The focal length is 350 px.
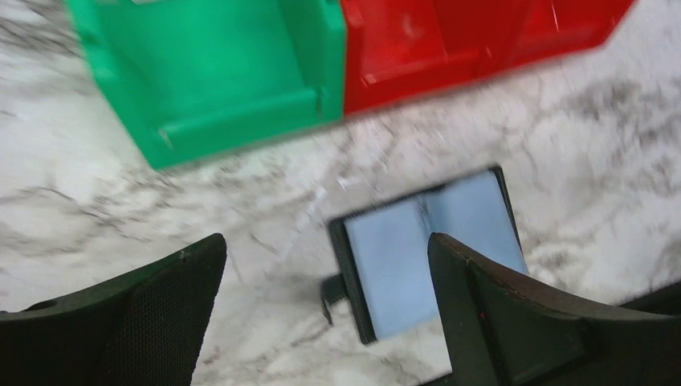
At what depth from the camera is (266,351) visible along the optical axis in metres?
0.250

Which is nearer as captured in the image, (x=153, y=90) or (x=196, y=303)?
(x=196, y=303)

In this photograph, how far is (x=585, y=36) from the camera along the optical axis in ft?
0.904

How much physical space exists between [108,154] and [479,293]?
0.230 metres

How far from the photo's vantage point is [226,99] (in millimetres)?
235

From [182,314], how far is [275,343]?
16.0 centimetres

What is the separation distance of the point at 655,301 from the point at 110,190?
500 millimetres

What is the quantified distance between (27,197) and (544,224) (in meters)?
0.390

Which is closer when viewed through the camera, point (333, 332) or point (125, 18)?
point (125, 18)

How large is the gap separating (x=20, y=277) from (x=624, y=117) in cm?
50.7

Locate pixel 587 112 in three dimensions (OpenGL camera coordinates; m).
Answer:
(0.231, 0.080, -0.328)

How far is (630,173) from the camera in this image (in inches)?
13.57

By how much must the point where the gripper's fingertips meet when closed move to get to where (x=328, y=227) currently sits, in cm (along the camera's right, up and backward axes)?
(-0.4, -0.4, -11.1)

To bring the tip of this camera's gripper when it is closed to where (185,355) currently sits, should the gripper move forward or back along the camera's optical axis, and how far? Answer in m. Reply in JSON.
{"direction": "back", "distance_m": 0.039}

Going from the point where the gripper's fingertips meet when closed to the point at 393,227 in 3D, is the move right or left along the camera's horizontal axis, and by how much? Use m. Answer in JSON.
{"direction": "right", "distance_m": 0.045}

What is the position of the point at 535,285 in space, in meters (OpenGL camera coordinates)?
(0.049, -0.023, -0.088)

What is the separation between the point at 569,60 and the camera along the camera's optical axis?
12.60 inches

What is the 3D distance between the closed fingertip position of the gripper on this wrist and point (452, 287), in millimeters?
55

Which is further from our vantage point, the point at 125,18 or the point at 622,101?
the point at 622,101

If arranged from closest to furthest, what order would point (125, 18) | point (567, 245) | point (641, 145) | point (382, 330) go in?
1. point (125, 18)
2. point (382, 330)
3. point (567, 245)
4. point (641, 145)

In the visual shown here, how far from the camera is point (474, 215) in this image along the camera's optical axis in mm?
260

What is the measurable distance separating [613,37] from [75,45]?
44.8 cm

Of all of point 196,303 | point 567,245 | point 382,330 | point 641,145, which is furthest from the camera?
point 641,145

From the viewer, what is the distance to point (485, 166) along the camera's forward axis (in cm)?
29.6

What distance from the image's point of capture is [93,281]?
0.718 feet

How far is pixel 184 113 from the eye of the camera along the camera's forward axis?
228 millimetres

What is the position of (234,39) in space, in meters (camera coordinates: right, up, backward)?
(-0.075, 0.107, -0.235)
